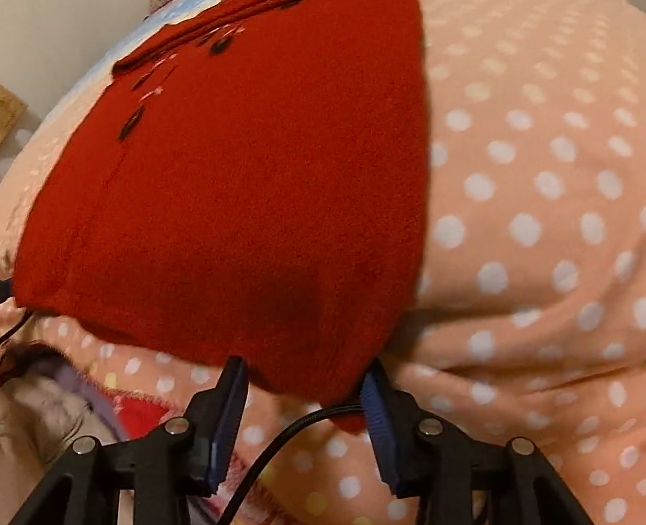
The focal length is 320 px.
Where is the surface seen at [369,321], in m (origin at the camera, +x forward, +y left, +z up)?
(0.100, -0.015, -0.019)

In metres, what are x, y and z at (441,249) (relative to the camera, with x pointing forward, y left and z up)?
(0.095, -0.037, 0.004)

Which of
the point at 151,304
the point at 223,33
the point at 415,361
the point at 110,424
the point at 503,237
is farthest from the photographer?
the point at 223,33

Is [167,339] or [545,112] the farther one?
[167,339]

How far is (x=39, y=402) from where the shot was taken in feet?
0.574

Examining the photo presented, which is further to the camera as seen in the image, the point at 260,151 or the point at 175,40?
the point at 175,40

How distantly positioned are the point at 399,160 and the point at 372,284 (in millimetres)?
43

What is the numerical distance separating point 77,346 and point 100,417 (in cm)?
5.5

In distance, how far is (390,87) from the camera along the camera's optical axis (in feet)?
0.377

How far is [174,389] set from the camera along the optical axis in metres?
0.132

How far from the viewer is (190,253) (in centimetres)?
12.1

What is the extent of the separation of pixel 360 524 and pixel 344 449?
3.7 cm

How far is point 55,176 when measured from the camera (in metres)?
0.228

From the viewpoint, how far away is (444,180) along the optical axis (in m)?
0.099

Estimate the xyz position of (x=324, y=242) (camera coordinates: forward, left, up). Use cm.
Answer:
(10.4, -0.1, 0.6)

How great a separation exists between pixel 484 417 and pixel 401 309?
0.175ft

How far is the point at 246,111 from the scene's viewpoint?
0.136 metres

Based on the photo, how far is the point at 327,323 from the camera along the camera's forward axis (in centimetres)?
10.5

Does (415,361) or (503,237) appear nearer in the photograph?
(503,237)

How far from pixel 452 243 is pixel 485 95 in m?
0.065

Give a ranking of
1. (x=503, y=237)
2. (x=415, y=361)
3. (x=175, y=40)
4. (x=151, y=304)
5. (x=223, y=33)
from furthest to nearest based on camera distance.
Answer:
(x=175, y=40)
(x=223, y=33)
(x=151, y=304)
(x=415, y=361)
(x=503, y=237)

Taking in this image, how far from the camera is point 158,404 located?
0.422 feet

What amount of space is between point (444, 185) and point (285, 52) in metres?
0.120
